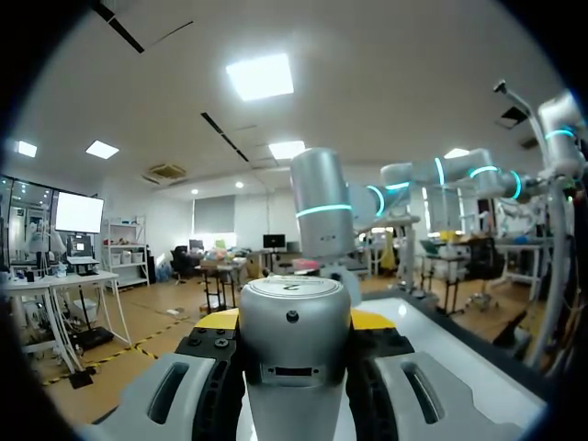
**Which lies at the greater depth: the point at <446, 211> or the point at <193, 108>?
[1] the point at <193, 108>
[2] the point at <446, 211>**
2

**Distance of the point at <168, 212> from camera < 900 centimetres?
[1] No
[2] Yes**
2

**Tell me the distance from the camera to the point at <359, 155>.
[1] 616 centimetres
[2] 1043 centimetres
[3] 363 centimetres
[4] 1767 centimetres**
3

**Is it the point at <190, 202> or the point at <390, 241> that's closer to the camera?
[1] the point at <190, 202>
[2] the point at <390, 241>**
2

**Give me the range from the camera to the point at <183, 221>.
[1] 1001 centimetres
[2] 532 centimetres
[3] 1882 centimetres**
2

